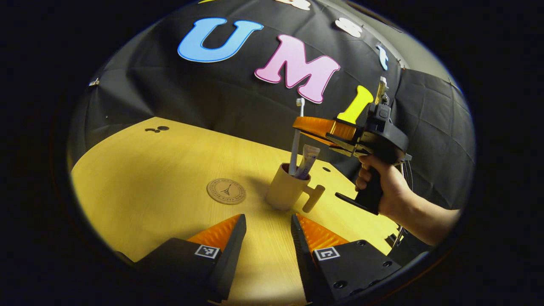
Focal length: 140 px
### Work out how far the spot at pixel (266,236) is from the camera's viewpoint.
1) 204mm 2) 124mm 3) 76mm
1

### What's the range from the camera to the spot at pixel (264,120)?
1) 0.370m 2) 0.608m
2

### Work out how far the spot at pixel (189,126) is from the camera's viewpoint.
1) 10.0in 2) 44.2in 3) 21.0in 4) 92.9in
3

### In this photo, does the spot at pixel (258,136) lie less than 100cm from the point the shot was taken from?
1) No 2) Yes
2

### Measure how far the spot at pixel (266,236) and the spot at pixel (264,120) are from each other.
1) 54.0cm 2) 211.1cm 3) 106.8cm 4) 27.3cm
1

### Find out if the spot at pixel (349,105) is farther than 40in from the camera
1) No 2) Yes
1

